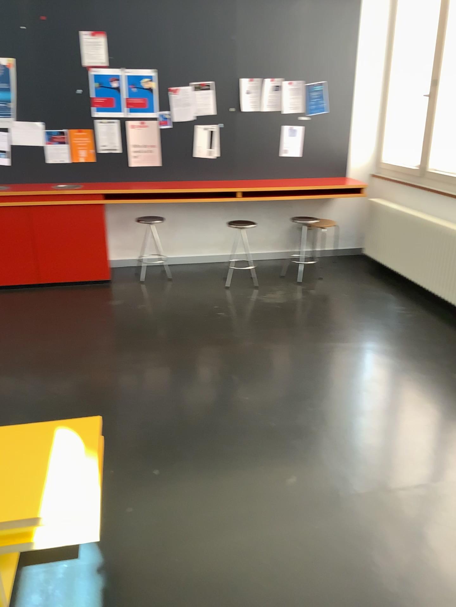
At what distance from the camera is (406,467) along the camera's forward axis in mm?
2369

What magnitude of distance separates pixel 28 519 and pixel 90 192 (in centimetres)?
352

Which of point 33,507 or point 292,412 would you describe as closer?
point 33,507

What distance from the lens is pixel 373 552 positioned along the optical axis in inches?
75.2

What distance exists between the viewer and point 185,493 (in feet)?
7.22

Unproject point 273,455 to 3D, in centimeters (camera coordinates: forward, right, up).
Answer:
(245, 22, -77)

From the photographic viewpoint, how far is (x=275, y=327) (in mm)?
3891

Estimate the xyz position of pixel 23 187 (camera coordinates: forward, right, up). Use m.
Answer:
(4.55, -1.83, 0.99)

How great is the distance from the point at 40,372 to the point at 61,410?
505 mm

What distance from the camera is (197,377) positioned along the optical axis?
3.18 metres

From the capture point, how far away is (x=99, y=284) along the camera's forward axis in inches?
190

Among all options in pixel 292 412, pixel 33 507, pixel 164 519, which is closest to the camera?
pixel 33 507

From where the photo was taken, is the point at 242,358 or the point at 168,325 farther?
the point at 168,325

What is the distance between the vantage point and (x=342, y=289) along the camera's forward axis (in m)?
4.72

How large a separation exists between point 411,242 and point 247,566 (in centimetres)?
352

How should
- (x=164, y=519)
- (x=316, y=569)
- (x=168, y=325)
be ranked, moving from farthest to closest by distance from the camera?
(x=168, y=325) → (x=164, y=519) → (x=316, y=569)

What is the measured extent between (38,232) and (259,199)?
6.86 ft

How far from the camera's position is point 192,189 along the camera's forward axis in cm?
477

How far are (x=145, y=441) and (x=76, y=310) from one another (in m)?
1.94

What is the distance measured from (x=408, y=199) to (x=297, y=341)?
6.99ft

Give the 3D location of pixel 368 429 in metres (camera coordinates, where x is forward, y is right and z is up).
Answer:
(2.64, 0.74, -0.69)

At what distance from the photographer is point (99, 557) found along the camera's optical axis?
1887mm

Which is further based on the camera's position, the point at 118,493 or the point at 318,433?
the point at 318,433
